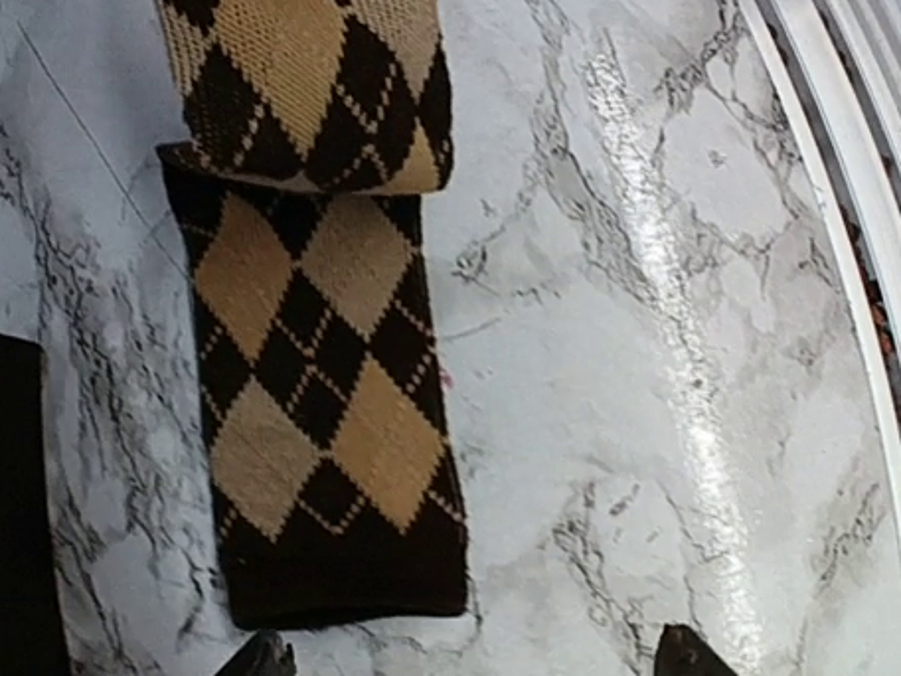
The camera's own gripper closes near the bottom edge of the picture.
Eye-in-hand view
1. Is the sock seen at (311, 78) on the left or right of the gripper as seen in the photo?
left
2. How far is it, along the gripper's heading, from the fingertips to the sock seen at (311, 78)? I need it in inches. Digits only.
3.3
